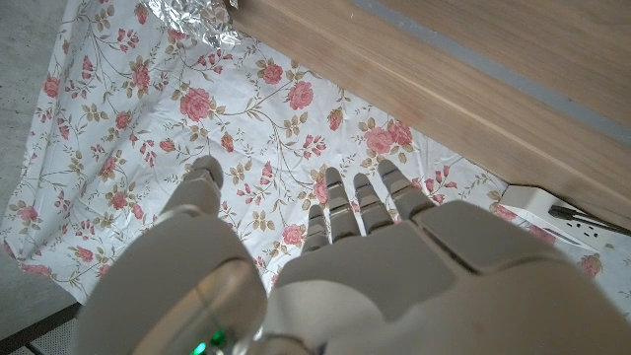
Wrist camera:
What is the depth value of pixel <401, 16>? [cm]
Around 22 cm.
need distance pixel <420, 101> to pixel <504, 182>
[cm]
28 cm
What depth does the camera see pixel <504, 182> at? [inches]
It's about 18 in away.
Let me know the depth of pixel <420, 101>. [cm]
Estimated at 35 cm.
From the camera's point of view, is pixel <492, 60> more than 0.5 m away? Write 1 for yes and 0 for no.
0
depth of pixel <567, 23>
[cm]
It's roughly 15 cm from the lens.
